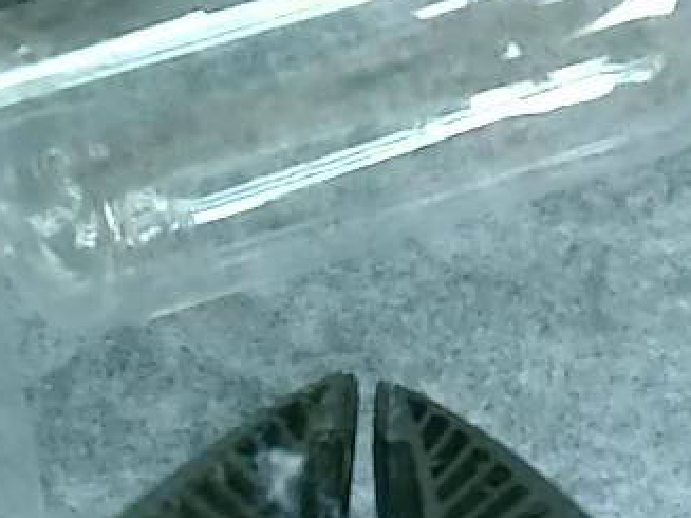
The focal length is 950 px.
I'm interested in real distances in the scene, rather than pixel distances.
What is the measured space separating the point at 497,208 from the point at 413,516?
50mm

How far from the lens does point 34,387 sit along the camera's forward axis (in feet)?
0.473

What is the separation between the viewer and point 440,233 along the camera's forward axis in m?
0.138

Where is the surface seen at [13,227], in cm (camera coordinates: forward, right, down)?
(14.7, -4.9, -0.5)

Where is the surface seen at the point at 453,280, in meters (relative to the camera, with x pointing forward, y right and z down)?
(0.137, 0.016, 0.003)

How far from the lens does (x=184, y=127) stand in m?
0.145

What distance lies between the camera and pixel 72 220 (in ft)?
0.479

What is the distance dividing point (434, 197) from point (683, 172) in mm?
36

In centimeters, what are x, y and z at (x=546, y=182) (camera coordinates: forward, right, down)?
(13.7, 2.9, -1.1)

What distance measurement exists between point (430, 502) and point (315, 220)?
52mm

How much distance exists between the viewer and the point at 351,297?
139 millimetres

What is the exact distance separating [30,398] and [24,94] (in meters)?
0.045

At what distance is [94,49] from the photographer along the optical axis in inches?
5.81

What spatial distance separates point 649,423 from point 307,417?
50mm

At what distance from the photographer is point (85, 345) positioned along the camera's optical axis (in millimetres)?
144

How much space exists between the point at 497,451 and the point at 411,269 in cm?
3.7

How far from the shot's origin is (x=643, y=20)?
0.137 m

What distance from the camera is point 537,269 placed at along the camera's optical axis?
13.6cm
